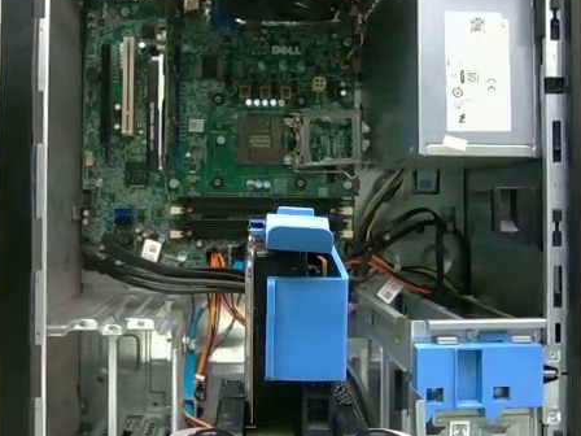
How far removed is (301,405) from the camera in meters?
0.14

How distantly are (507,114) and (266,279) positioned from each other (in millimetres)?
264

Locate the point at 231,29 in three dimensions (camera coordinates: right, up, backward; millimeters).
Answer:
(-54, 171, -455)

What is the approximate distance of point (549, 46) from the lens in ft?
1.08

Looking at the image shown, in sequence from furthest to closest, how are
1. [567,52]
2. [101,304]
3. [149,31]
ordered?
1. [149,31]
2. [101,304]
3. [567,52]

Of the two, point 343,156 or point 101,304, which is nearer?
point 101,304

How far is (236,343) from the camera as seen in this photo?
47.7cm

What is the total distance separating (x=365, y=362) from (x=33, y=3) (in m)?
0.35

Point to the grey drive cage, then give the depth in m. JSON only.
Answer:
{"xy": [464, 327], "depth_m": 0.328}

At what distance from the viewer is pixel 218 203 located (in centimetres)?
45.2

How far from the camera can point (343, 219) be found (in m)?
0.46

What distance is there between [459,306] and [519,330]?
7.4 cm

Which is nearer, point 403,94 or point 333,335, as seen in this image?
point 333,335

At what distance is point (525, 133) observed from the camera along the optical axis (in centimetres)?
33.9

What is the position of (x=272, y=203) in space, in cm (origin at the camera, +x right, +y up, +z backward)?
(-1.6, 1.4, -45.9)

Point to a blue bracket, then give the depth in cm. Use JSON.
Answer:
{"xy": [477, 378], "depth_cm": 33.0}

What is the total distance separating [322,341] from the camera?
129mm

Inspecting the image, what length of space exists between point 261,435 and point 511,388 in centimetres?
24.6

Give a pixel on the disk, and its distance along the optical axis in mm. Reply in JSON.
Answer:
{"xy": [302, 313], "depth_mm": 129}

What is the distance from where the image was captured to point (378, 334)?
1.307 feet
